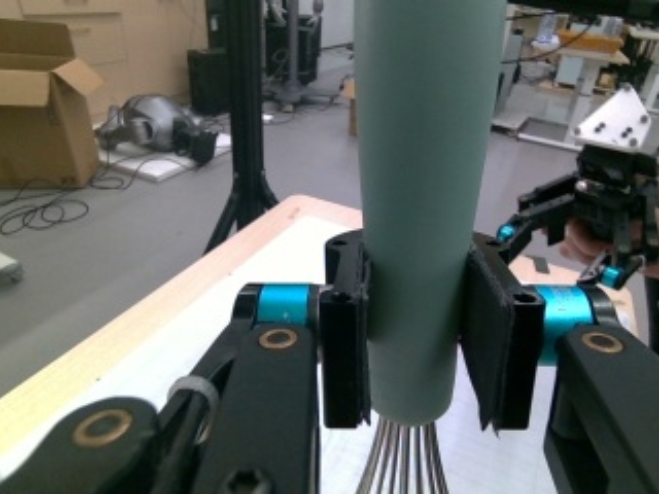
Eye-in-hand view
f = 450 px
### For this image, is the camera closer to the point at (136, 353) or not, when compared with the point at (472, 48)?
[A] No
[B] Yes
[A] No

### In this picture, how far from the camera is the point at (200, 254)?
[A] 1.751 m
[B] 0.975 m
[A] 1.751 m

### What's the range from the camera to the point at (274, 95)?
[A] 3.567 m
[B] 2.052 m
[A] 3.567 m

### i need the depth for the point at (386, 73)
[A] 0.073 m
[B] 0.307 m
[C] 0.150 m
[A] 0.073 m

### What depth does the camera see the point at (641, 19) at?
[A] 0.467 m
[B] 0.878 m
[B] 0.878 m

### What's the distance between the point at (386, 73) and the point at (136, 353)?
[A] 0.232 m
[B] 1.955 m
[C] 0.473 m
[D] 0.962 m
[C] 0.473 m

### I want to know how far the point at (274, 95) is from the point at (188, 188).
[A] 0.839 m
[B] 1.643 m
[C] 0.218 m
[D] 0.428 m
[B] 1.643 m

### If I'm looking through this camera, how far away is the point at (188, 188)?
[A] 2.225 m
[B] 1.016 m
[A] 2.225 m

